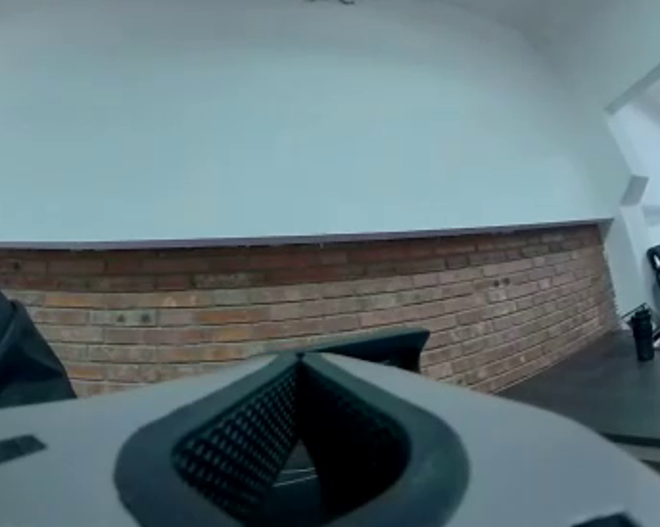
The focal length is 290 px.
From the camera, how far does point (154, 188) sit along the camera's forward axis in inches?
31.30

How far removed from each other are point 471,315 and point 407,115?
34.16 inches

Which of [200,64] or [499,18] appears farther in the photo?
[499,18]

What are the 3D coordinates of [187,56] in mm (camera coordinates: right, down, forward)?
(-581, -820, 892)

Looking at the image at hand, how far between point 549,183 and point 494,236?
476 mm

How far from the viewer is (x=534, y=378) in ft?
3.67

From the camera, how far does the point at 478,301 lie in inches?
45.65

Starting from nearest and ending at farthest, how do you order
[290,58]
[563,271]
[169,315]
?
1. [169,315]
2. [290,58]
3. [563,271]

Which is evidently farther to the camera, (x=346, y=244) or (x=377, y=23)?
(x=377, y=23)

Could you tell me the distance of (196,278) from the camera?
0.90 m

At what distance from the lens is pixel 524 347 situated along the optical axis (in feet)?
3.87

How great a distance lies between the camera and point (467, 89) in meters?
1.25

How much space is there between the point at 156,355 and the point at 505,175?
5.102ft

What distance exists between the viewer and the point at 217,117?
886 millimetres

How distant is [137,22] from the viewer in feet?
2.79

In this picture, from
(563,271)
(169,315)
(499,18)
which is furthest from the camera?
(499,18)

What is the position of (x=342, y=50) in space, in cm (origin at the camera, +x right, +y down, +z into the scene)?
(7.1, -96.2, 109.2)

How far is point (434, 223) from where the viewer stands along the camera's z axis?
1030mm

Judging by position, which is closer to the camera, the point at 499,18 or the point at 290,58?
the point at 290,58

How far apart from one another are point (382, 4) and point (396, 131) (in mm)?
970

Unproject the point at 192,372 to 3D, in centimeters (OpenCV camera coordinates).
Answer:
(-41.7, 35.3, 84.6)

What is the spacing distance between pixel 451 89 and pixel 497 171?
0.48 meters

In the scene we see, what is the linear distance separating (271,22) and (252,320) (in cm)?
130.2
